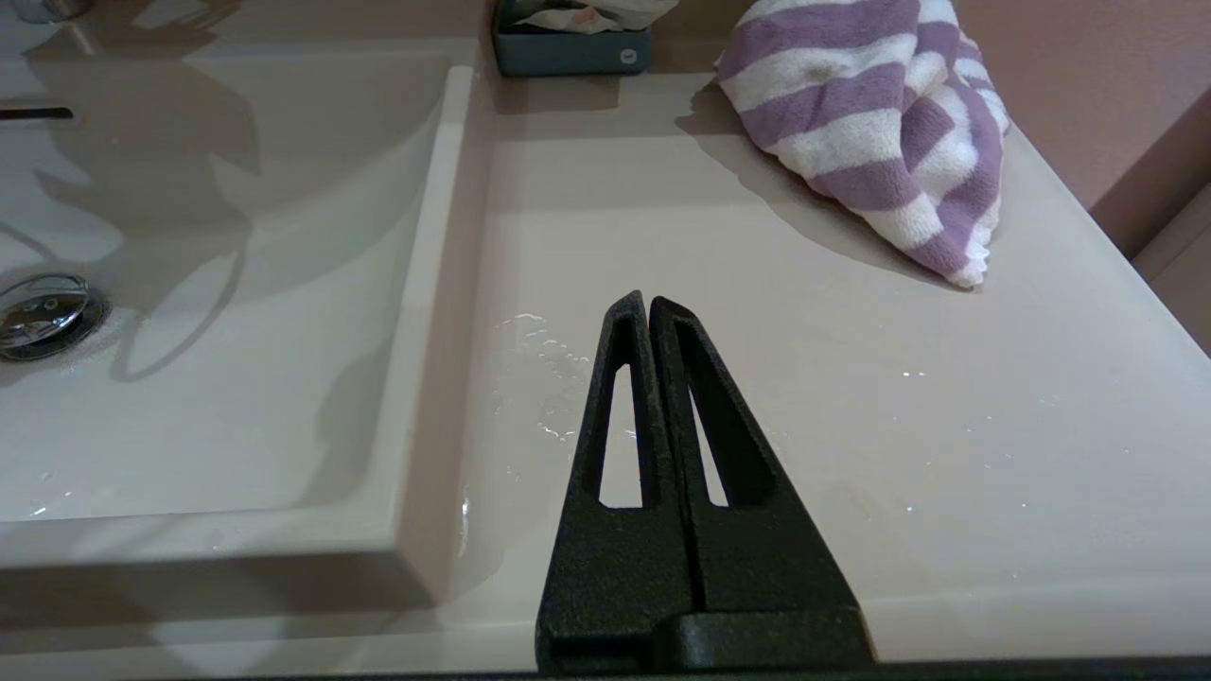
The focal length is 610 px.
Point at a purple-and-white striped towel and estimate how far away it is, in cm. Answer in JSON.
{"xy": [855, 83], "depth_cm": 32.4}
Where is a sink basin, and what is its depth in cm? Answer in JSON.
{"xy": [233, 190], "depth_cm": 41.1}
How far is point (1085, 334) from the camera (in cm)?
30.6
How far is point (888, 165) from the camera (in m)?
0.316
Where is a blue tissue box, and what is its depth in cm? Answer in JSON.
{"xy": [535, 50], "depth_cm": 42.5}
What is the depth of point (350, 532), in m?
0.202
